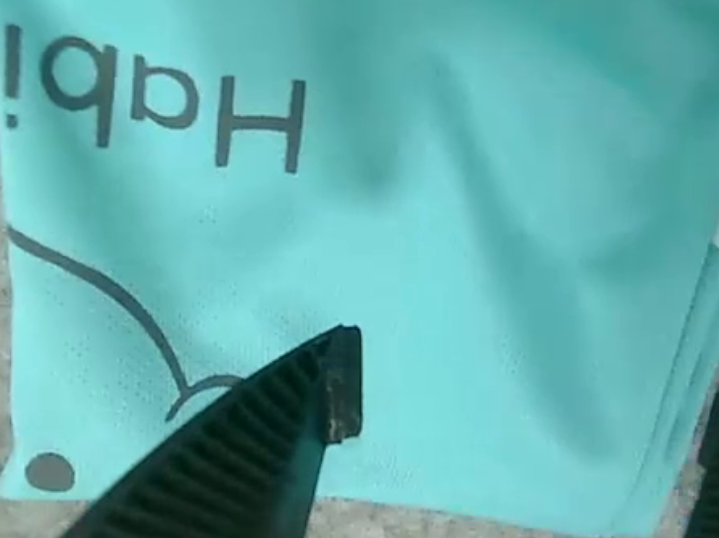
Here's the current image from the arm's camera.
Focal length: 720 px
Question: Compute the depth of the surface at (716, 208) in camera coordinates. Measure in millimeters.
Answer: 150 millimeters

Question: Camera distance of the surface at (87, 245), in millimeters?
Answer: 169 millimeters

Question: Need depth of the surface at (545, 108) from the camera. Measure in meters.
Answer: 0.143 meters

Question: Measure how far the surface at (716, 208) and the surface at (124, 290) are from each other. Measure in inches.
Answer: 5.3 inches

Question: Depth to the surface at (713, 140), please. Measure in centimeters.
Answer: 14.3 centimeters

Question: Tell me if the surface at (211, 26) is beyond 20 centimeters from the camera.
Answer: no

